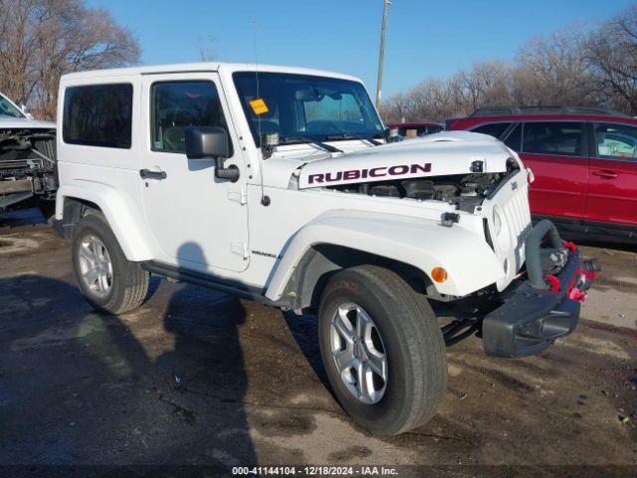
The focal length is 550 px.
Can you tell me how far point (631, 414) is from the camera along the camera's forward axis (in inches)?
132

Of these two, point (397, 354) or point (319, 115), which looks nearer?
point (397, 354)

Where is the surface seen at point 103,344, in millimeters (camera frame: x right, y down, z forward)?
(-1756, 856, 4504)

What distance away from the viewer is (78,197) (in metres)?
4.84

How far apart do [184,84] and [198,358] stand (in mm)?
2053

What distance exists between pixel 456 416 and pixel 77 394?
247cm

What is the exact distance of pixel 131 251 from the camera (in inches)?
176

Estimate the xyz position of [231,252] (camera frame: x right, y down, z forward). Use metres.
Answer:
(-0.61, 0.09, 3.89)

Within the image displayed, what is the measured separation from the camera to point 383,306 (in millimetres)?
2861

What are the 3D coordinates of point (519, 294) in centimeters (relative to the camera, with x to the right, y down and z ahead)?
(108, 30, 299)

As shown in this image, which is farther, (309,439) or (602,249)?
(602,249)

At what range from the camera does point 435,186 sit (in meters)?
3.50

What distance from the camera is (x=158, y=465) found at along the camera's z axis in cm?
292

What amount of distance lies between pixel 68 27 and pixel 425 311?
33.8 meters

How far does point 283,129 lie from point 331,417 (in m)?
1.97

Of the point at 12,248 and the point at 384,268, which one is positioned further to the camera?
the point at 12,248

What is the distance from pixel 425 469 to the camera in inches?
112

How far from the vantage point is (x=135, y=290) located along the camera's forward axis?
16.1ft

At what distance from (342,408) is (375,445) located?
40cm

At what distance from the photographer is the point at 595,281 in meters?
6.00

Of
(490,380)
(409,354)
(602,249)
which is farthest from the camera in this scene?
(602,249)

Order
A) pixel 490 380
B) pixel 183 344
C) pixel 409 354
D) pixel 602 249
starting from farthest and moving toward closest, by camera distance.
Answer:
pixel 602 249
pixel 183 344
pixel 490 380
pixel 409 354

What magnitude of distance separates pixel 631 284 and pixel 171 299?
4.85 meters
